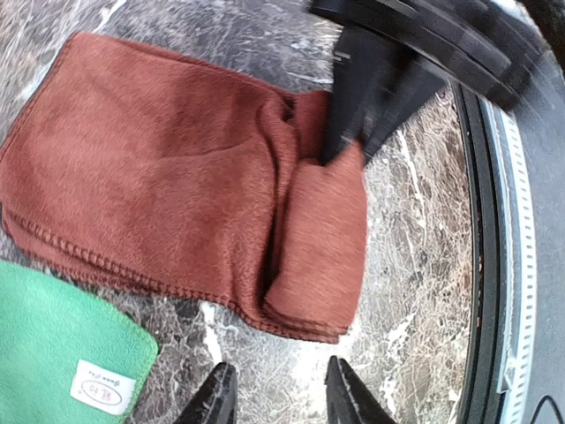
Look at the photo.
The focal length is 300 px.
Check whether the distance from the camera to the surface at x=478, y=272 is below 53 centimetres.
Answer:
Yes.
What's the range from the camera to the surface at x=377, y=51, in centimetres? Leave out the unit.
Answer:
11.7
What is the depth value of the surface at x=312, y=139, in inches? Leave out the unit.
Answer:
6.6
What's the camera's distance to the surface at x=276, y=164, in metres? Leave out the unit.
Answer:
0.166
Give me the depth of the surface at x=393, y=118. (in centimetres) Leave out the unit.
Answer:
13.7
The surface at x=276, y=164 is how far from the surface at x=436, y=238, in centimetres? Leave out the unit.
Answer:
14.2
